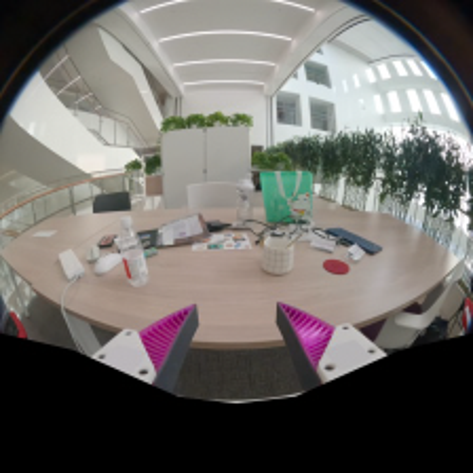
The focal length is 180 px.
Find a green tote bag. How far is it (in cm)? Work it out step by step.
Location: (286, 195)
Edges: (262, 196), (311, 196)
Size in pixels = 311 − 262 = 49 px
Actual size ≈ 23.3 cm
Depth = focal length × actual size ÷ size in pixels = 180 × 23.3 ÷ 49 = 85.6 cm
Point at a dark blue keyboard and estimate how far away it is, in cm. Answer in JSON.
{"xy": [366, 246], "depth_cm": 59.5}
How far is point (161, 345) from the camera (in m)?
0.085
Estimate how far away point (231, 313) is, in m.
0.340
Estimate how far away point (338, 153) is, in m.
2.776
